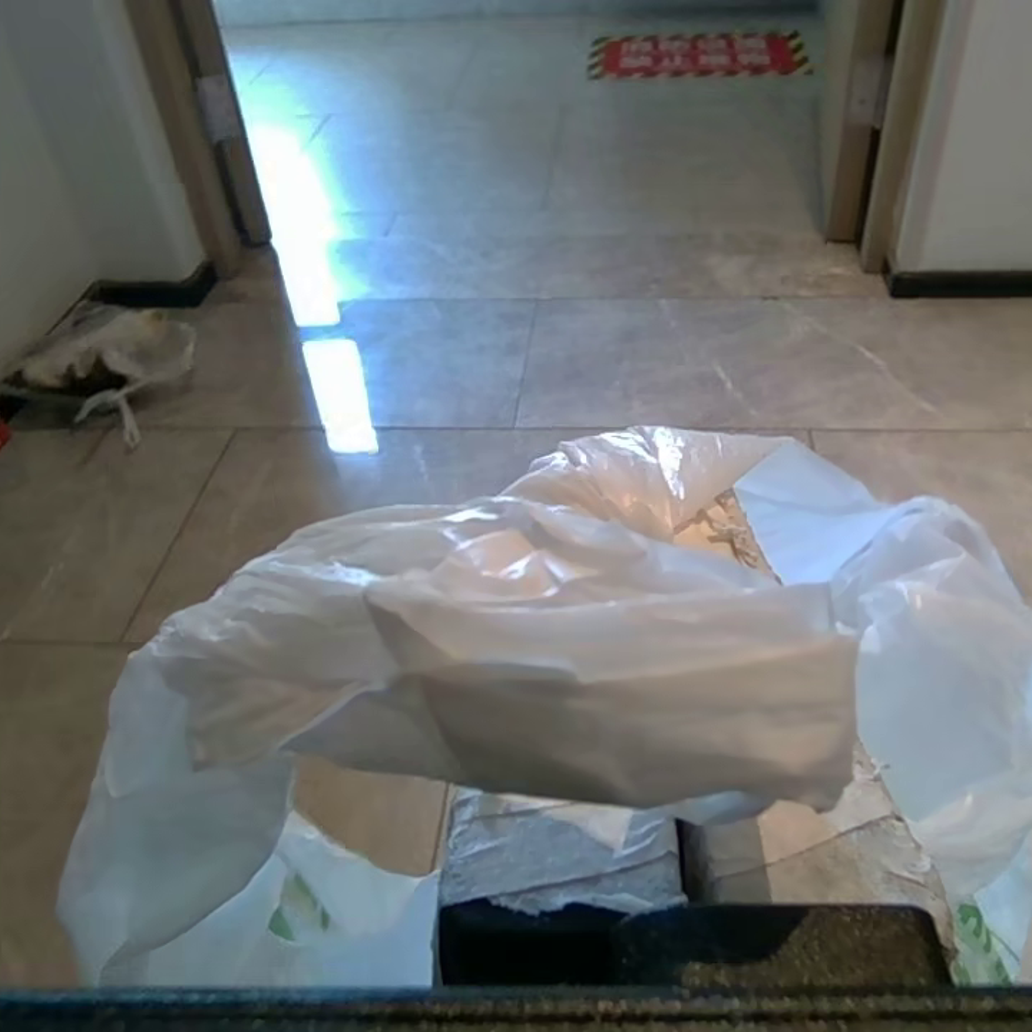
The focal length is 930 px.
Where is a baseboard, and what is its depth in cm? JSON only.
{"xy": [204, 281], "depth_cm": 167.7}
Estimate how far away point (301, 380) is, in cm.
145.0
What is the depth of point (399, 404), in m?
1.386
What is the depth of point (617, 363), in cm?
143.3
